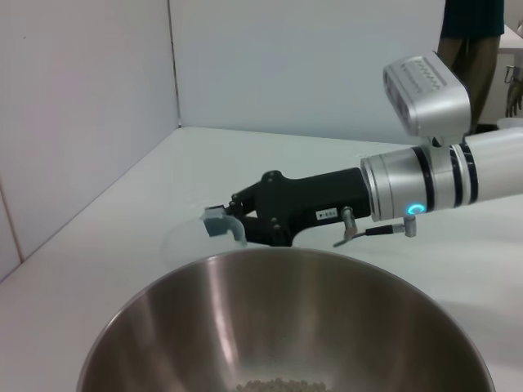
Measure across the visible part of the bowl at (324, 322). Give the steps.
Real size ~ 20.9 cm
Opposite edges: (111, 320), (452, 320)
Size in pixels = 452 - 111 = 341 px
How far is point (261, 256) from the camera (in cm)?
37.3
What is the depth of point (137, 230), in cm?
56.8
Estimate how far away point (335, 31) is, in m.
0.73
